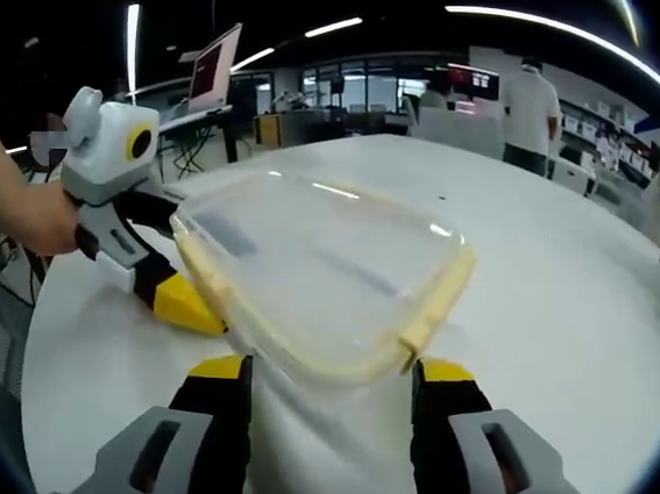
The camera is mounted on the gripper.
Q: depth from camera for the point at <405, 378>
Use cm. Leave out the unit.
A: 12.1
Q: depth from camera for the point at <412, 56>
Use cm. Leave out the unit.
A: 381.7
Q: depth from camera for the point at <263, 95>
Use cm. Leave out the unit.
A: 483.1
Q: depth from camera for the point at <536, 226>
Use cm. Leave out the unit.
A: 27.4
